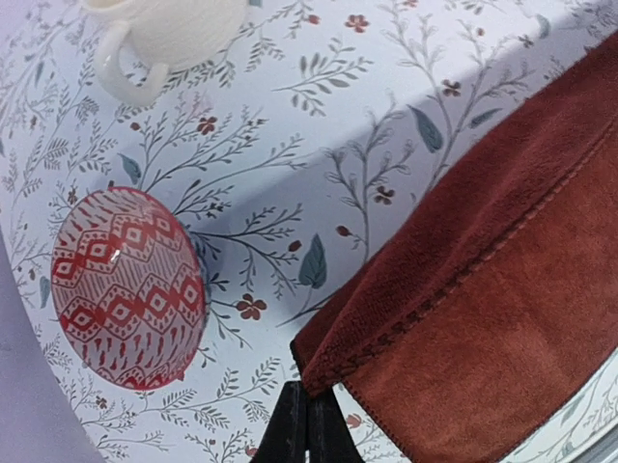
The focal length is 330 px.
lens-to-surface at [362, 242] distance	20 cm.
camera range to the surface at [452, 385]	18 cm.
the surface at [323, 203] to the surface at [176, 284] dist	11 cm.
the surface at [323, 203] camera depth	20 cm.
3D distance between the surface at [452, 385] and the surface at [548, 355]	7 cm.
